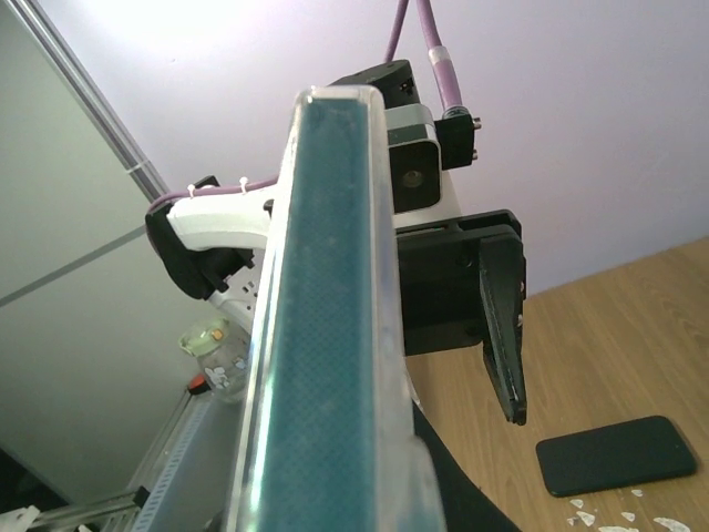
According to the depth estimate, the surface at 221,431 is 85.8 centimetres from the camera.
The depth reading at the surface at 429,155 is 17.3 centimetres.
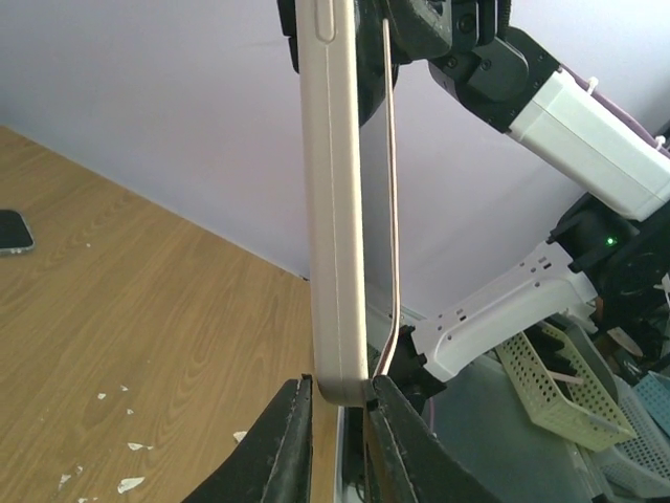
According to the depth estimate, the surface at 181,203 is 73.0 centimetres from the camera.
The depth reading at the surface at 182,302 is 55.4 centimetres.
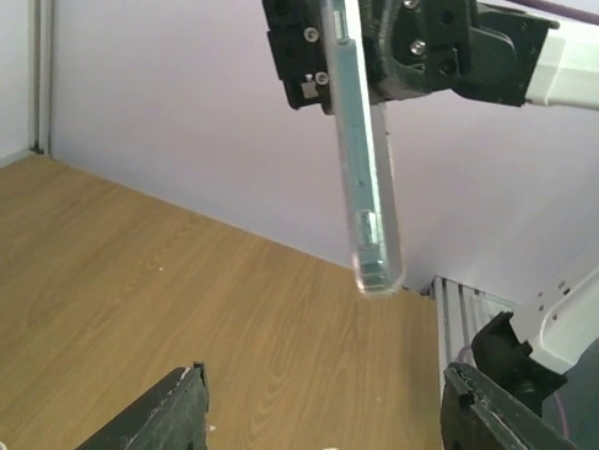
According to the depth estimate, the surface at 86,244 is 65.0 centimetres from the camera.
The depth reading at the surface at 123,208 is 74.2 centimetres.
